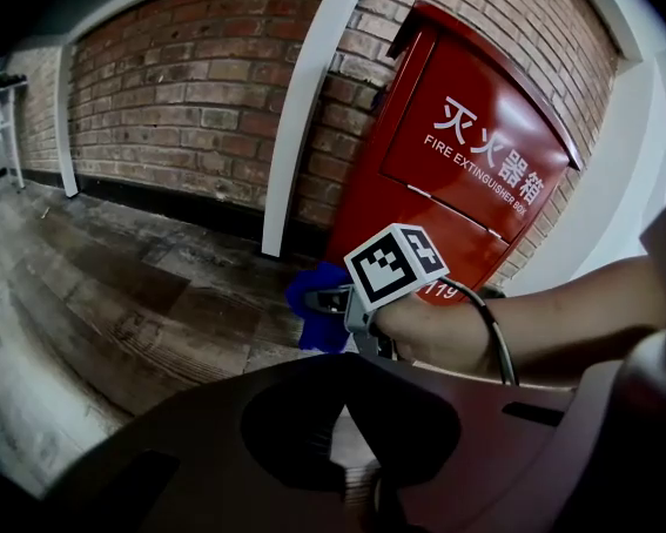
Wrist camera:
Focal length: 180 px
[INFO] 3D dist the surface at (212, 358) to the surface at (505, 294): 103 cm
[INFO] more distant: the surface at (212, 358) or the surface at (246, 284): the surface at (246, 284)
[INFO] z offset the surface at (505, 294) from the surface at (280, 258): 10 cm
